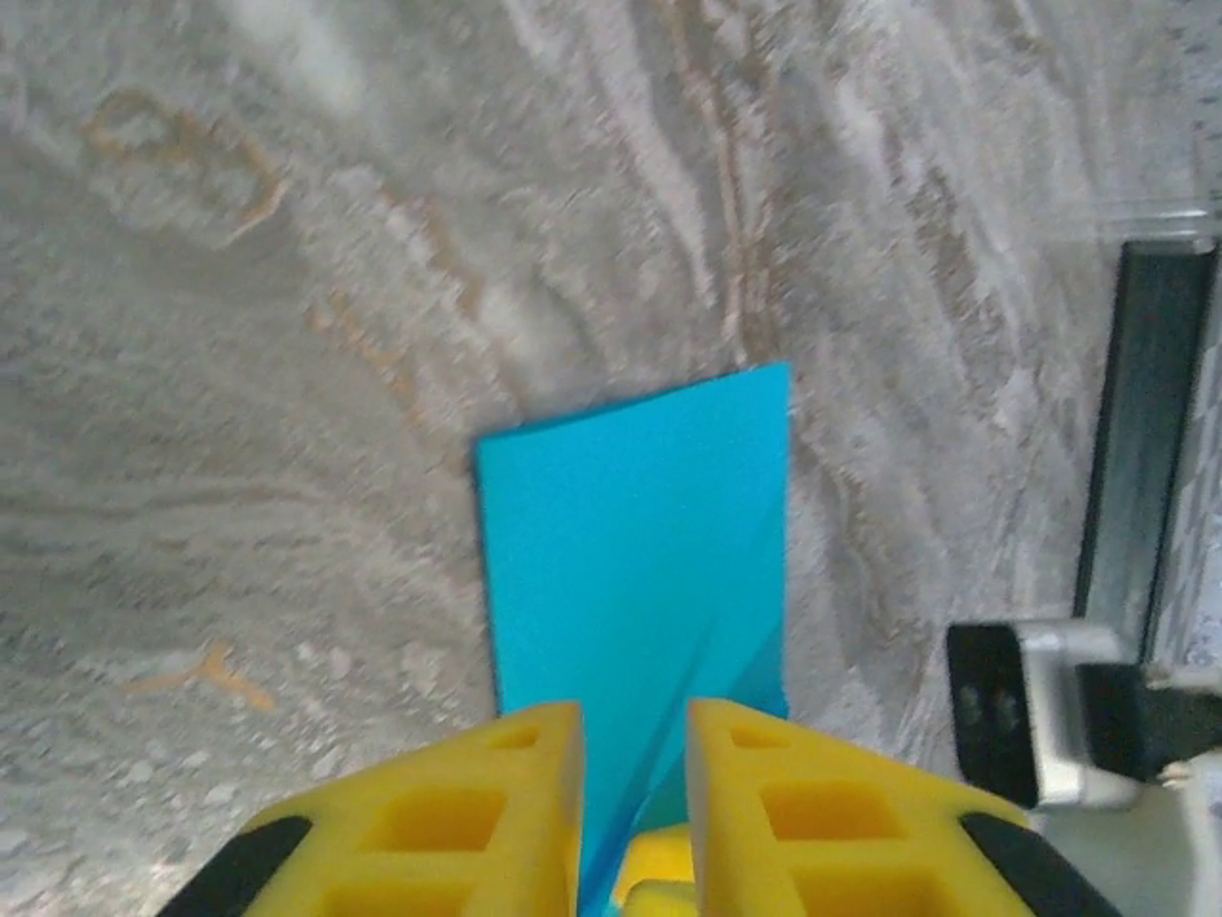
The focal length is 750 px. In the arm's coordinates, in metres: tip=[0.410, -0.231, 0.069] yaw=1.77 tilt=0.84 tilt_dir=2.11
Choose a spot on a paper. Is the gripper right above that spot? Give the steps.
Paper: pixel (631, 554)
Where the gripper would land: (413, 623)
Offset right in the image ≈ 0.052 m
Offset up in the image ≈ 0.000 m
Image right, in the arm's axes = (cos(yaw), sin(yaw)) = (cos(1.77), sin(1.77)) = (-0.198, 0.980)
Image up, in the arm's axes = (-sin(yaw), cos(yaw)) = (-0.980, -0.198)
Move = offset right × image right + offset up × image up = 0.052 × (-0.198, 0.980) + 0.000 × (-0.980, -0.198) = (-0.010, 0.051) m
Goal = tip + move = (0.410, -0.231) + (-0.010, 0.051) = (0.400, -0.180) m
Distance to move = √((-0.010)² + 0.051²) = 0.052 m
Lined up (within 0.02 m)? 0.052 ≥ 0.02, so no
